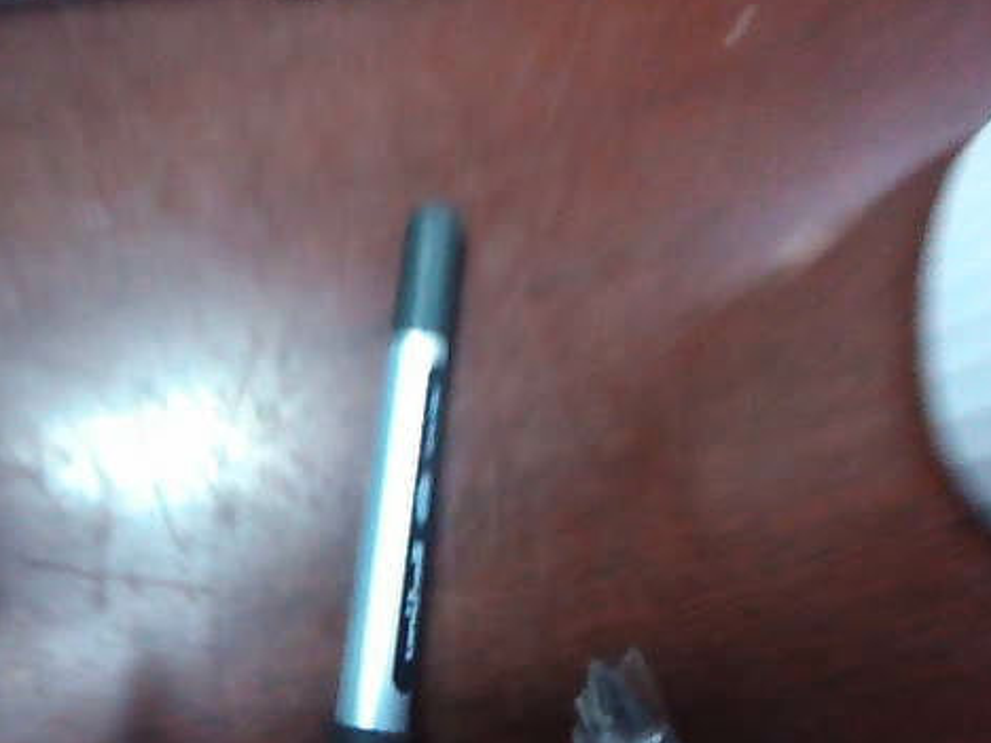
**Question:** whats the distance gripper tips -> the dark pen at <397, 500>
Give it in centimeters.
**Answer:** approximately 5.1 cm

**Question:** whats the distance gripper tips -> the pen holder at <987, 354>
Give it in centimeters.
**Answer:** approximately 10.4 cm

